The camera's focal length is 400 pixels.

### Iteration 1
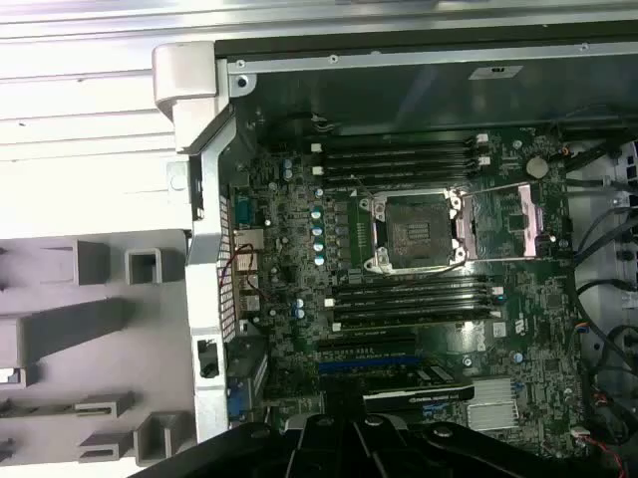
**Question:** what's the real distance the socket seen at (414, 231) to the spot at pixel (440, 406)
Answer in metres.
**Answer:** 0.158


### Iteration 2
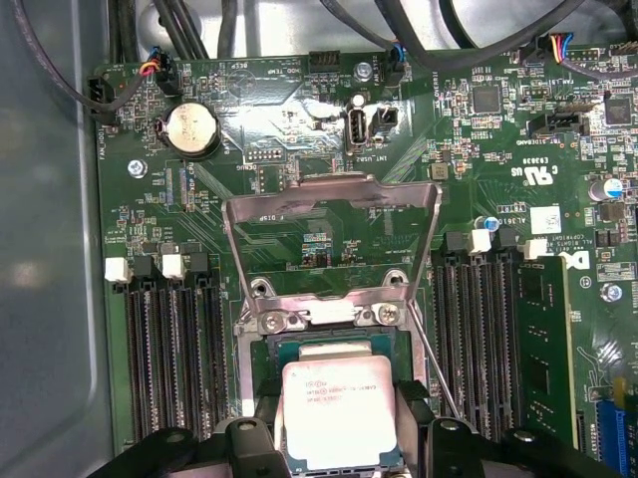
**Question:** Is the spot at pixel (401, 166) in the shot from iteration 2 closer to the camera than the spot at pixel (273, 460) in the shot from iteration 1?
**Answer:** no

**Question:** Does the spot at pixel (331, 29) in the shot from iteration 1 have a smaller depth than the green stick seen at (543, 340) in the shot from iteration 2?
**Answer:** no


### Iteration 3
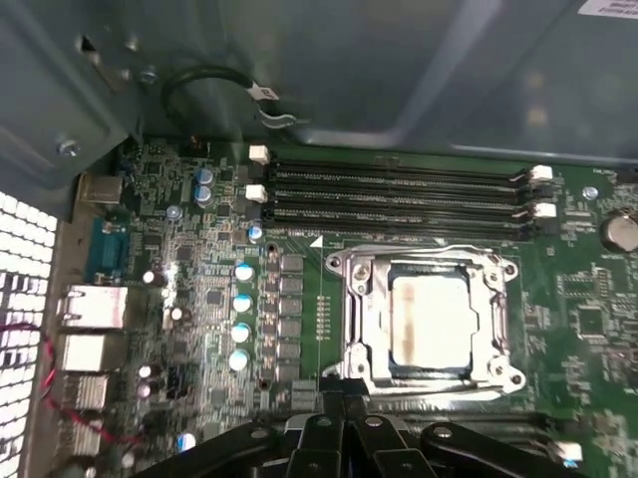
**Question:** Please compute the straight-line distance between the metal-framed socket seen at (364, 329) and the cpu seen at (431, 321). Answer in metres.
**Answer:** 0.034

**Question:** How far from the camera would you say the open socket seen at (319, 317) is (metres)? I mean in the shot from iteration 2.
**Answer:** 0.158

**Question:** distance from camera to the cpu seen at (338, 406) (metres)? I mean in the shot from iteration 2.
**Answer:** 0.146

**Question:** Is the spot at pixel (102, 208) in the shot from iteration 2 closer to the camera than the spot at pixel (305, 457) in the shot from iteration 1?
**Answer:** no

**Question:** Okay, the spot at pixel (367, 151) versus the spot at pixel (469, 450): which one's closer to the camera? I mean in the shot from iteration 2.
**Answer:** spot at pixel (469, 450)

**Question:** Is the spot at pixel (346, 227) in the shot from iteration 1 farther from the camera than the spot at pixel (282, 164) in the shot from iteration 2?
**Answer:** yes

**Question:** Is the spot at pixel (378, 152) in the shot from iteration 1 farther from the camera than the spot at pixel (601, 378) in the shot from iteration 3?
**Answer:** yes

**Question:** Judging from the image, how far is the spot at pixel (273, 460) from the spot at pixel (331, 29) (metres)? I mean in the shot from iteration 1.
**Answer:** 0.388

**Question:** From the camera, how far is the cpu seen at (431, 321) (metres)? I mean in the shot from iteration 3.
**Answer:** 0.195

